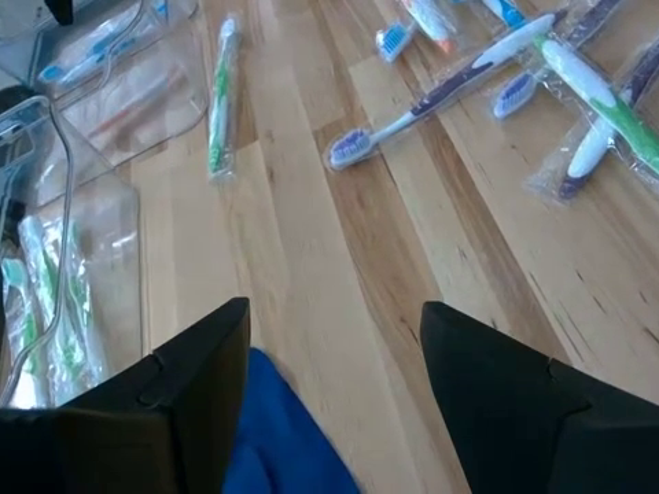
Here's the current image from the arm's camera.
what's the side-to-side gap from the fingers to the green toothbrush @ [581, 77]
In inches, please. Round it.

6 inches right, approximately.

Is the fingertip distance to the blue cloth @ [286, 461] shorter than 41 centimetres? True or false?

True.

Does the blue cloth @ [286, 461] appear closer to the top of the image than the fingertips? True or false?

False.

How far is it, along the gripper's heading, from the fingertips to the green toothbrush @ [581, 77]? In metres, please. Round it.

Estimated 0.18 metres.

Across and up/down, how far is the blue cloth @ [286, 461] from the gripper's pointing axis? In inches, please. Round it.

It's 1 inch left and 5 inches down.

